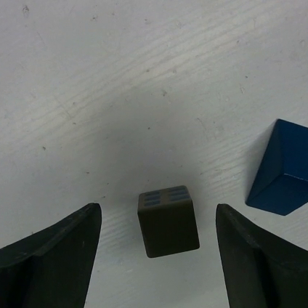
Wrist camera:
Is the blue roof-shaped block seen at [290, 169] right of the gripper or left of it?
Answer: right
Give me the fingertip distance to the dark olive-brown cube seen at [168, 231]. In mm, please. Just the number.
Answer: 9
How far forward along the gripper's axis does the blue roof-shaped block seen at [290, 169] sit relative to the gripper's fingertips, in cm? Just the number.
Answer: 2.2
